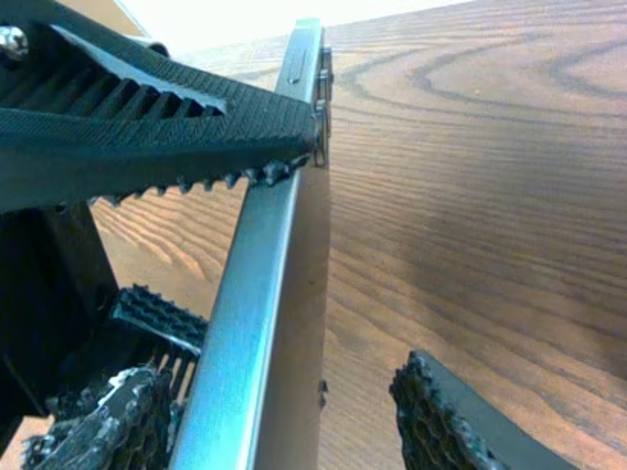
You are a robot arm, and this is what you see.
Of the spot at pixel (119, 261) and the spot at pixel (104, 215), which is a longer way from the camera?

spot at pixel (104, 215)

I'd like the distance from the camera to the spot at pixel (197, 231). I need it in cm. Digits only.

48.5

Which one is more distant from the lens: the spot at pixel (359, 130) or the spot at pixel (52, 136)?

spot at pixel (359, 130)

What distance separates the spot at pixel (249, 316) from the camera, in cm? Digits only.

6.8

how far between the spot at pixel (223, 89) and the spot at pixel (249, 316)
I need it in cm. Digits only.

3.7

